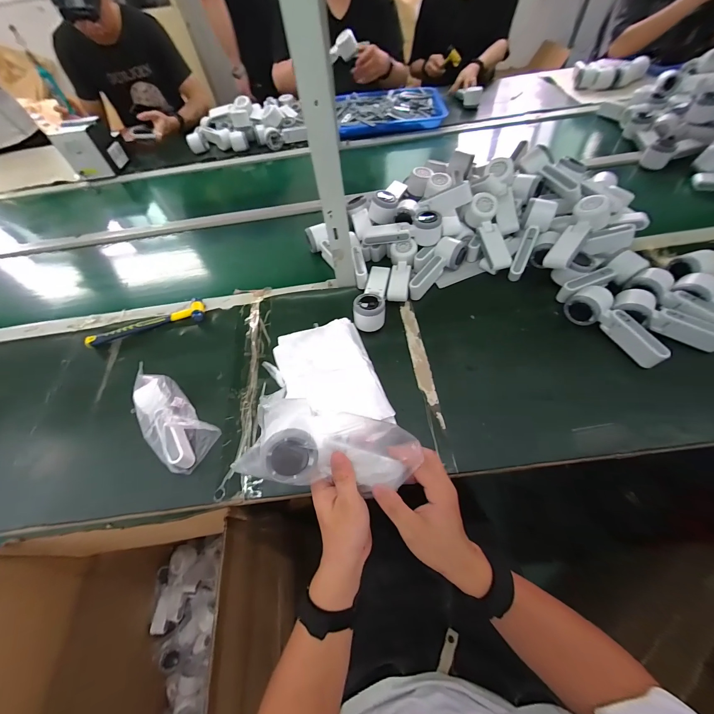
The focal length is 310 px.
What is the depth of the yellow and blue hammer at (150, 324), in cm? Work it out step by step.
Edges: (87, 347), (206, 307)
Real size parallel to the image plane ≈ 26.7 cm
Size in the image = √((206 - 87)² + (347 - 307)²) = 126 px
Depth = focal length · real size / size in the image = 310 · 26.7 / 126 = 65.7 cm
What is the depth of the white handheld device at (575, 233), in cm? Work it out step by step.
Edges: (603, 194), (559, 269)
Real size parallel to the image plane ≈ 16.1 cm
Size in the image = √((603 - 559)² + (269 - 194)²) = 87 px
Depth = focal length · real size / size in the image = 310 · 16.1 / 87 = 57.4 cm
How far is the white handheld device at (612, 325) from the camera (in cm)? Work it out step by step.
Edges: (576, 292), (652, 367)
Real size parallel to the image plane ≈ 18.4 cm
Size in the image = √((652 - 576)² + (367 - 292)²) = 107 px
Depth = focal length · real size / size in the image = 310 · 18.4 / 107 = 53.3 cm
